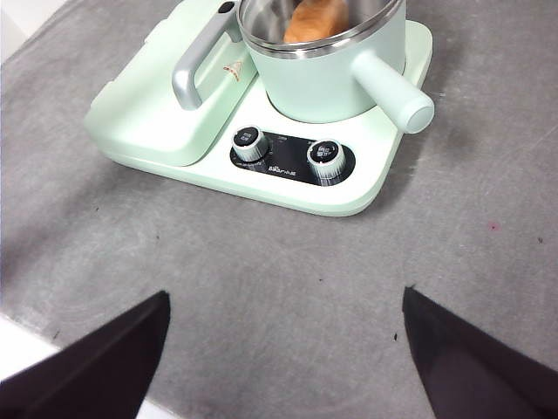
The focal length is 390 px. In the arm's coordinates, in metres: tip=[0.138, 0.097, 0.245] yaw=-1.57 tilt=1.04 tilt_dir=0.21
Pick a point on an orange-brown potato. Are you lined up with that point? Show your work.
Orange-brown potato: at (318, 19)
Going straight down, the gripper lands: below the picture
Error right in the picture ≈ 0.003 m
Error up in the picture ≈ 0.298 m
Picture right, in the arm's axes = (cos(yaw), sin(yaw)) = (cos(-1.57), sin(-1.57)) = (0.001, -1.000)
Picture up, in the arm's axes = (-sin(yaw), cos(yaw)) = (1.000, 0.001)
Move = error right · picture right + error up · picture up = 0.003 · (0.001, -1.000) + 0.298 · (1.000, 0.001) = (0.298, -0.003) m
Goal = tip + move = (0.138, 0.097) + (0.298, -0.003) = (0.436, 0.094) m
Length of the move = √(0.298² + (-0.003)²) = 0.298 m
Lined up (within 0.02 m)? 0.298 ≥ 0.02, so no
